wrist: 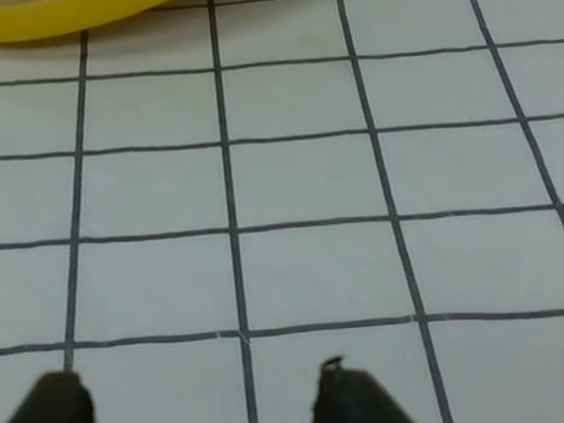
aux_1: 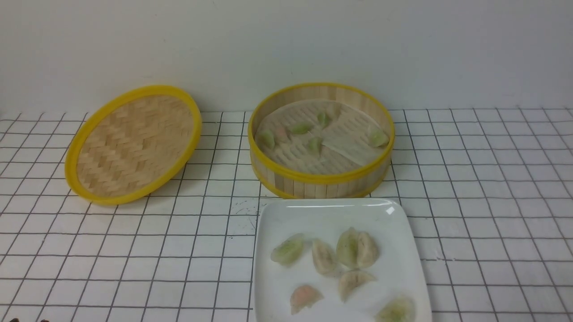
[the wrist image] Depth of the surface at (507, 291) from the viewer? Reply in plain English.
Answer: Roughly 31.5 cm.
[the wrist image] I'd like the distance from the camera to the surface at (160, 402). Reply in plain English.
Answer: About 28.8 cm from the camera.
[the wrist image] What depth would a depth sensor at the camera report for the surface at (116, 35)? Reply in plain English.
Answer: Roughly 40.2 cm.
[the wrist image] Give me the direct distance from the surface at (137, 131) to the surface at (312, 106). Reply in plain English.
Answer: 6.0 cm or so.
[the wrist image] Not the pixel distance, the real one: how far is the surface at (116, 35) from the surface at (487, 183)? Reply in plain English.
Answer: Around 14.7 cm, point to point.
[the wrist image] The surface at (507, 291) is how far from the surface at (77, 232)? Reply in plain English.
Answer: About 12.7 cm apart.
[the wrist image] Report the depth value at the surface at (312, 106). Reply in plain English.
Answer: Maybe 37.2 cm.
